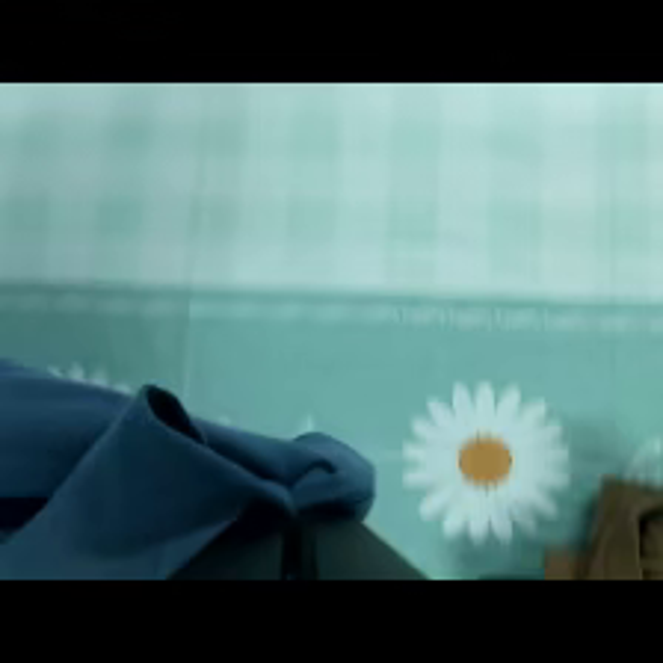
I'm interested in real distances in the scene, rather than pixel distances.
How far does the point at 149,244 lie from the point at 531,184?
1.012 ft

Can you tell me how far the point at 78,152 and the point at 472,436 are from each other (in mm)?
397

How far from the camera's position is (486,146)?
54.1 centimetres

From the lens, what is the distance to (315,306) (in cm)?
53.6

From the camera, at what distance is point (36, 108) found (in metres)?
0.582

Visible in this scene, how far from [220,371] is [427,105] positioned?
0.274 metres

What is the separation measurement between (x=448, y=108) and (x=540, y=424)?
0.263 meters

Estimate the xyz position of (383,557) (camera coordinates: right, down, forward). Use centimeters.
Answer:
(2.0, 4.0, 14.1)

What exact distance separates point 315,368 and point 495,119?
246 millimetres

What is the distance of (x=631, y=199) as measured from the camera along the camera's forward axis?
524mm

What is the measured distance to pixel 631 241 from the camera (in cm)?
52.0

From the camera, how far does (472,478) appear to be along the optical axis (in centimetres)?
50.9

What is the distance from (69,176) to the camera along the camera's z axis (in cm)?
57.0

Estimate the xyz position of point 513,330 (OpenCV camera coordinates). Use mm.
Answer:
(173, -29, 520)

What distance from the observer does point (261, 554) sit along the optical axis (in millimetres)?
143

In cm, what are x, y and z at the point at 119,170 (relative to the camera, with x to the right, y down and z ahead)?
(-14.1, -16.6, 56.8)

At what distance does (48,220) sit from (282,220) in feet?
0.644

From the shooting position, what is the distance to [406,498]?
51.2 cm
